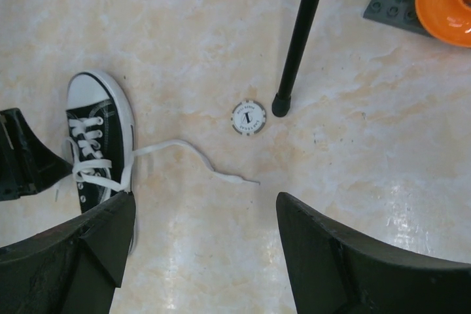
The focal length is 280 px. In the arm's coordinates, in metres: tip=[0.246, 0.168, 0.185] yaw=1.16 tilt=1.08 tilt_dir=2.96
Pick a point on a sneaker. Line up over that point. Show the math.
Sneaker: at (99, 114)
Spot straight below the gripper: (266, 202)
Error right in the image: about -0.198 m
Error up in the image: about 0.109 m
Image right, in the arm's axes = (cos(yaw), sin(yaw)) = (cos(1.16), sin(1.16)) = (0.399, 0.917)
Image up, in the arm's axes = (-sin(yaw), cos(yaw)) = (-0.917, 0.399)
Move = error right * image right + error up * image up = -0.198 * (0.399, 0.917) + 0.109 * (-0.917, 0.399) = (-0.179, -0.138) m
Target = tip + move = (0.246, 0.168) + (-0.179, -0.138) = (0.067, 0.030) m
Distance to move = sqrt((-0.179)^2 + (-0.138)^2) = 0.226 m
Lined up already (within 0.02 m)? 0.226 >= 0.02, so no
